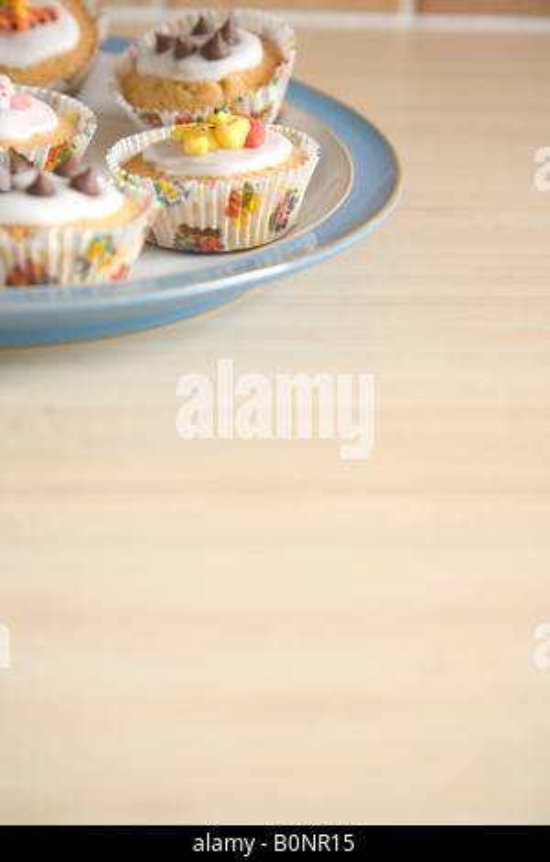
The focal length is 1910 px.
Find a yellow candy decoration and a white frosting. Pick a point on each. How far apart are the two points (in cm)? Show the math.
Yellow candy decoration: at (213, 134), depth ≈ 63.0 cm
White frosting: at (219, 158), depth ≈ 62.8 cm
Gap in the image plane ≈ 0.8 cm
Depth gap = 63.0 - 62.8 = 0.2 cm
Total distance = √(gap in the image plane² + depth gap²) = √(0.8² + 0.2²) = 0.8 cm
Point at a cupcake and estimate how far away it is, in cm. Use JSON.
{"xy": [219, 180], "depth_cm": 62.5}
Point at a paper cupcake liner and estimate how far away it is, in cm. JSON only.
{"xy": [220, 200], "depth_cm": 62.5}
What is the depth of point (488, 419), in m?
0.555
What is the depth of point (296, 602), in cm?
48.5
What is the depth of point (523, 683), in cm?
46.8
